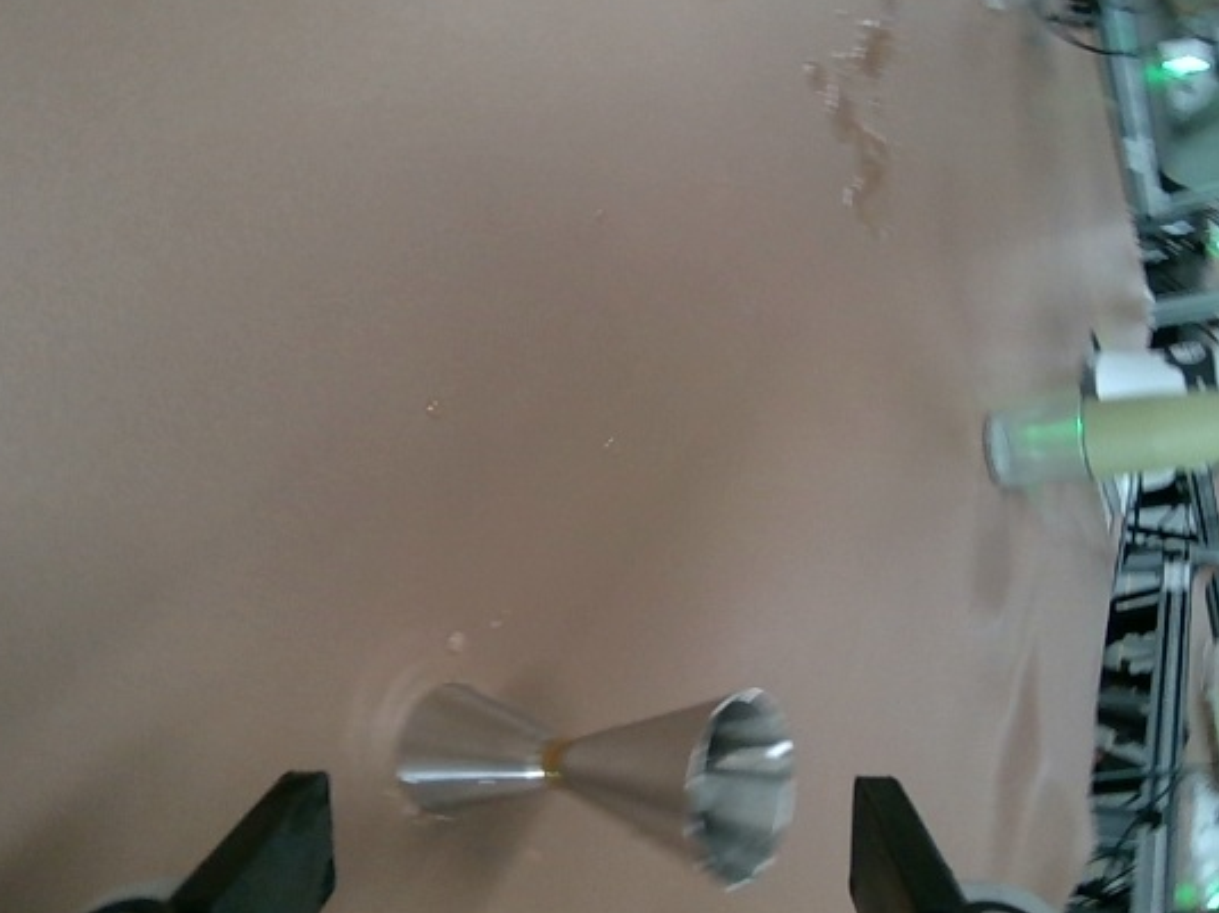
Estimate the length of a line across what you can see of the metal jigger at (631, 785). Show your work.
True size ≈ 12.5 cm
Edges: (397, 782), (793, 788)
Size in the image = sqrt((793 - 397)^2 + (788 - 782)^2) = 396 px
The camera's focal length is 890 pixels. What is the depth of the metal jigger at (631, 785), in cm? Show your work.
Distance from the camera = focal length * true size / size in the image = 890 * 12.5 / 396 = 28.1 cm
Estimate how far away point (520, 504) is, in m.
0.330
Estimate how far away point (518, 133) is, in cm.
34.9
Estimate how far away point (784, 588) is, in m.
0.483
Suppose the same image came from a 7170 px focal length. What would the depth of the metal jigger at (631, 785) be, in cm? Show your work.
Distance from the camera = focal length * true size / size in the image = 7170 * 12.5 / 396 = 226.3 cm
